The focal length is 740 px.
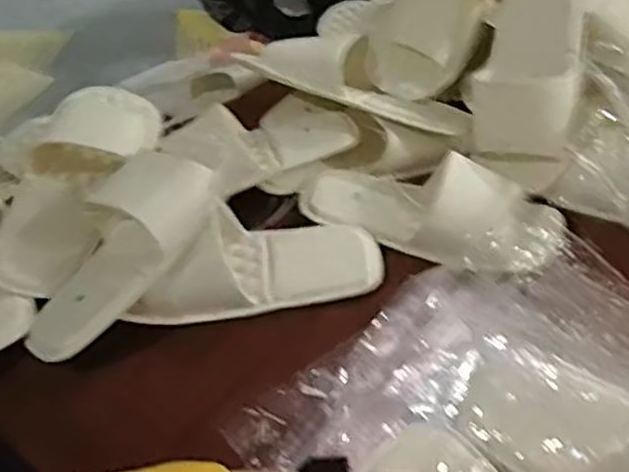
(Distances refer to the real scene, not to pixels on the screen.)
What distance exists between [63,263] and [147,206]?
110 mm

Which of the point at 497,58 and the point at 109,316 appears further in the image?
the point at 497,58

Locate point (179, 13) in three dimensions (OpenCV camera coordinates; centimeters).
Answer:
(-22.5, -37.3, 123.5)

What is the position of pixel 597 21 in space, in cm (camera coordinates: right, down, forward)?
(28.6, -21.7, 72.7)

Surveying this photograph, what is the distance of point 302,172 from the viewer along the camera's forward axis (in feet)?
2.335

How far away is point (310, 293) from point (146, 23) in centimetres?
78.7

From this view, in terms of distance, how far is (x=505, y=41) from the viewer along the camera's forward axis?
2.368 feet

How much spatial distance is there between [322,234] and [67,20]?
3.086 feet

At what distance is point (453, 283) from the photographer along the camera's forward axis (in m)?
0.561

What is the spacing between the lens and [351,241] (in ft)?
2.112

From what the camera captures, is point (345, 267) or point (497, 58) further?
point (497, 58)

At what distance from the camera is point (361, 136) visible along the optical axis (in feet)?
2.405

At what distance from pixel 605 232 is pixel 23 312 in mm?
515

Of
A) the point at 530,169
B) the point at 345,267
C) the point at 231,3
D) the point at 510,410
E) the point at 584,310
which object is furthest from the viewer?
the point at 231,3

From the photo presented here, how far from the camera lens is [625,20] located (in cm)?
73.3

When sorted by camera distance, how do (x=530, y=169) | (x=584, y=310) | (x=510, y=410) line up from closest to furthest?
(x=510, y=410), (x=584, y=310), (x=530, y=169)

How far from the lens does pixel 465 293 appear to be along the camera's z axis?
0.555 m

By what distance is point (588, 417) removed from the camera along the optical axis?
0.474 meters

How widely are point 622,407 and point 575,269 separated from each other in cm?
11.0

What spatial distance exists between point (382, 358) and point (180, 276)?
0.598ft

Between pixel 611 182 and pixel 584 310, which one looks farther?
pixel 611 182

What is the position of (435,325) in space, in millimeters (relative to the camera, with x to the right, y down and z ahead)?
(88, 65, 536)

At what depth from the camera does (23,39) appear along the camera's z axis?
1193 millimetres
